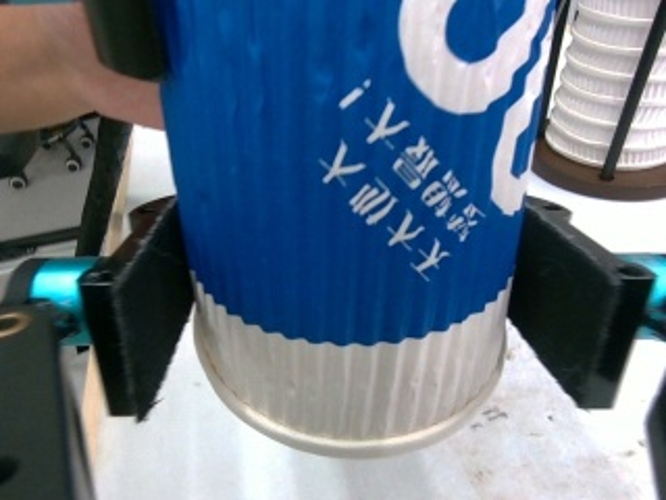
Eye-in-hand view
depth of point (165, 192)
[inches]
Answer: 13 in.
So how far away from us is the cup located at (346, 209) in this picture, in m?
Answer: The cup located at (346, 209) sits about 0.07 m away.
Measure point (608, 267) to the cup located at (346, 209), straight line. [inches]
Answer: It's about 2 in.
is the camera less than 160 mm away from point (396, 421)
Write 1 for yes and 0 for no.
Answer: 1
